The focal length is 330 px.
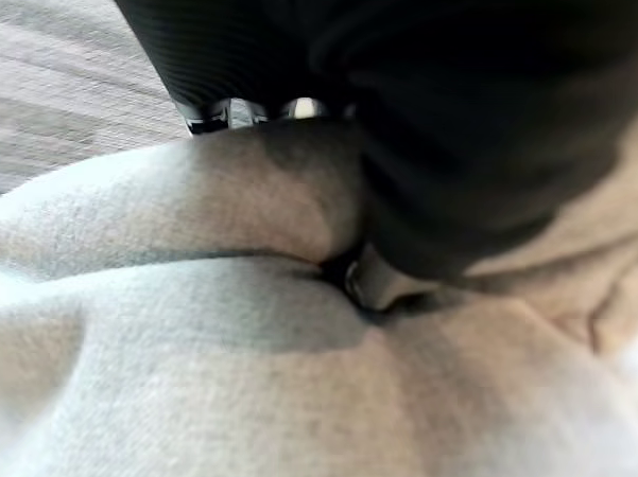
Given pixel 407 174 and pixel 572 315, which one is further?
pixel 572 315

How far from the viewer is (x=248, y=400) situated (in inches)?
2.59

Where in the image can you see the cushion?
(247,383)

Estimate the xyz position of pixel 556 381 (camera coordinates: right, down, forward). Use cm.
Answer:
(5.8, 3.5, 7.8)

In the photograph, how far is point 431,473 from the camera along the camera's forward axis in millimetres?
64

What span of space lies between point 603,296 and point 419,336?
0.155 feet

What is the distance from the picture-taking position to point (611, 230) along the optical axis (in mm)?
65

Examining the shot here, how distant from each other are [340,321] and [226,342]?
2.6 centimetres

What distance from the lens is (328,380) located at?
0.070m

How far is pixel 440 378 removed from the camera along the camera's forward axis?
7.6cm

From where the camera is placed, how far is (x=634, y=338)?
0.272 feet

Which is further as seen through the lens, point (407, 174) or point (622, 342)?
point (622, 342)

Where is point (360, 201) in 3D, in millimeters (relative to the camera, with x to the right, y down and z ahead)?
(10, -8, 77)

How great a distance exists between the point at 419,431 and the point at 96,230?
84 millimetres

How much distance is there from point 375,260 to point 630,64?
0.181 feet

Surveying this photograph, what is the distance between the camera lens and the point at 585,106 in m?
0.045

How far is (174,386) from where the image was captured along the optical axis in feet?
0.219
